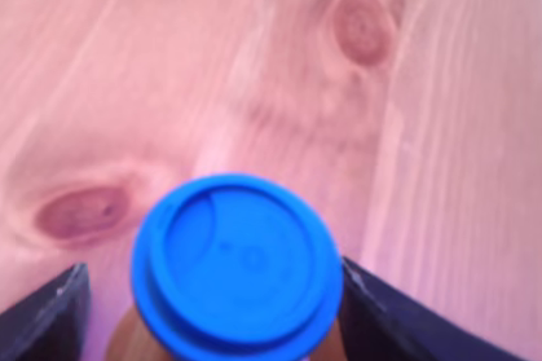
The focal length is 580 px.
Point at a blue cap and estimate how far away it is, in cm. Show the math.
Position in the image: (237, 264)
Opposite edges: (154, 333), (317, 217)
Size in the image = √((317 − 154)² + (333 − 217)²) = 200 px
Real size ≈ 3.5 cm
Depth = focal length × real size ÷ size in the image = 580 × 3.5 ÷ 200 = 10.2 cm
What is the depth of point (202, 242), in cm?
10.0
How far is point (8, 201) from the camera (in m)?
0.15
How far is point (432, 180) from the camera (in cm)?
15.8
